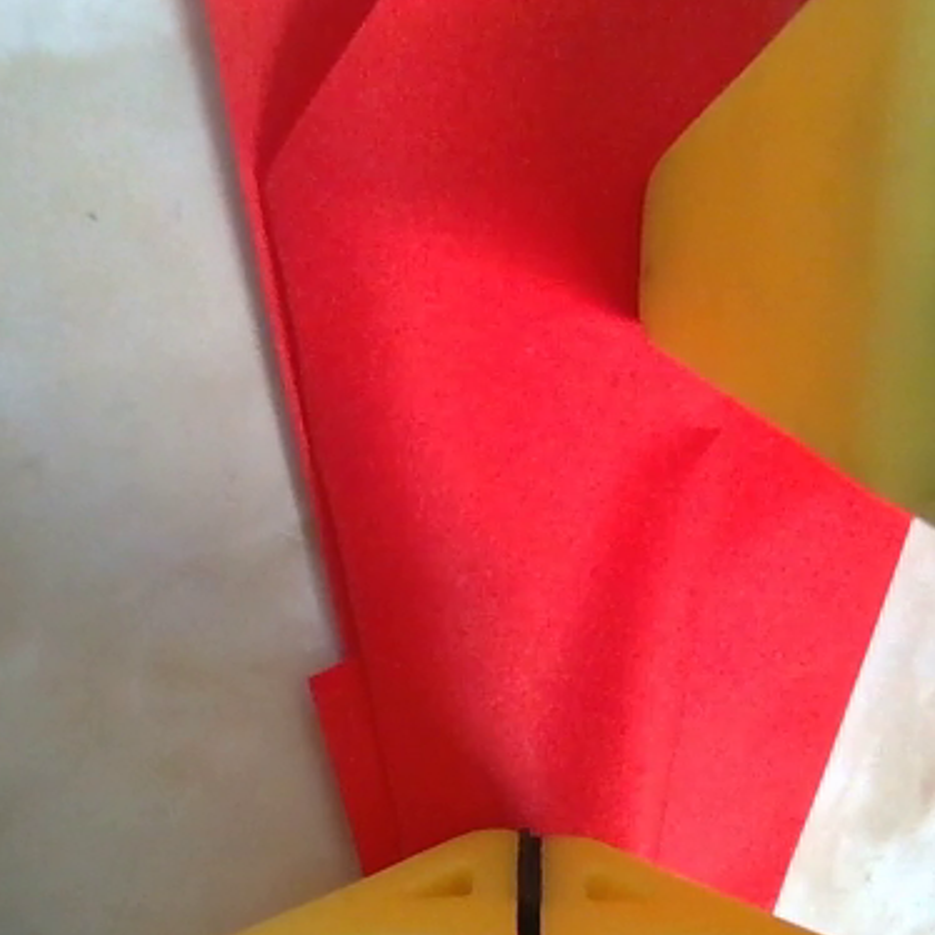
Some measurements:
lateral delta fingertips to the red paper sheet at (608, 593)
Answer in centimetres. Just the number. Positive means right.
+0.8

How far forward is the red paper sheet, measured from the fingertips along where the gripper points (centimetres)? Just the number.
2.0

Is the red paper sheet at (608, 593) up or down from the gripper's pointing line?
up

